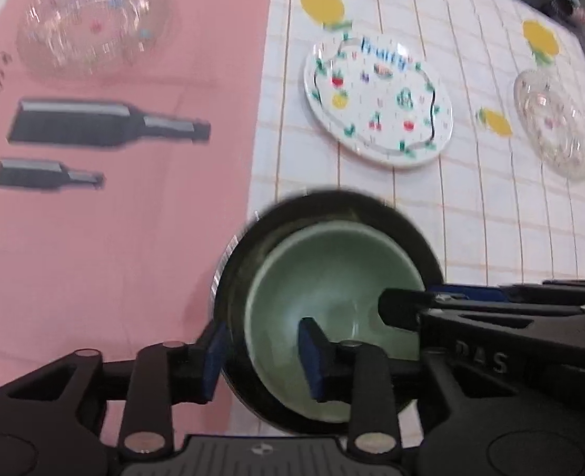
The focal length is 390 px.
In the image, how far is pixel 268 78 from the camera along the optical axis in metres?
0.324

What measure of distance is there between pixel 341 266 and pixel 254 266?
0.152ft

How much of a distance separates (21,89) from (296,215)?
0.928 feet

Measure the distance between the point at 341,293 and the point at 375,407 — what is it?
0.130m

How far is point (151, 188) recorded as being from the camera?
0.280 meters

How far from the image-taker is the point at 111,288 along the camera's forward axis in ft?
0.845

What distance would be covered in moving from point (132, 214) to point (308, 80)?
0.183 metres

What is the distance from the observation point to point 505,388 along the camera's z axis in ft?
0.256

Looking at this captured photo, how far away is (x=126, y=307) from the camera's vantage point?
0.257 meters

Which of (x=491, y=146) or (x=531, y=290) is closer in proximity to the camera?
(x=531, y=290)

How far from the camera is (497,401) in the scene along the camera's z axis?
0.069 metres

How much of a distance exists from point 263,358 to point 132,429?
0.114 m

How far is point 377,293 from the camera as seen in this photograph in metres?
0.207

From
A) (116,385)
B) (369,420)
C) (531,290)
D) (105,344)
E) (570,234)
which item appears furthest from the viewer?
(570,234)

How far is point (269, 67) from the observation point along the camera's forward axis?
1.076 feet

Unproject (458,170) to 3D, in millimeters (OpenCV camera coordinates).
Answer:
(159, -64, 348)

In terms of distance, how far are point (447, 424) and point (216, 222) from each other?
9.53 inches

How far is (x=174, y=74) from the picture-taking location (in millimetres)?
306

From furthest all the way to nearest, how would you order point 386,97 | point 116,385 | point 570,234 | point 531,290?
point 570,234 > point 386,97 > point 531,290 > point 116,385

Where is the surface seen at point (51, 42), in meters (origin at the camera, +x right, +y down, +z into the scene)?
(-0.224, -0.186, 0.287)

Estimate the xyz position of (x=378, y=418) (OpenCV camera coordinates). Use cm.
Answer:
(1.7, 3.5, 6.9)

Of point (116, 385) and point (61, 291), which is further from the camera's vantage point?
point (61, 291)

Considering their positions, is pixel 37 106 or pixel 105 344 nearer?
pixel 105 344
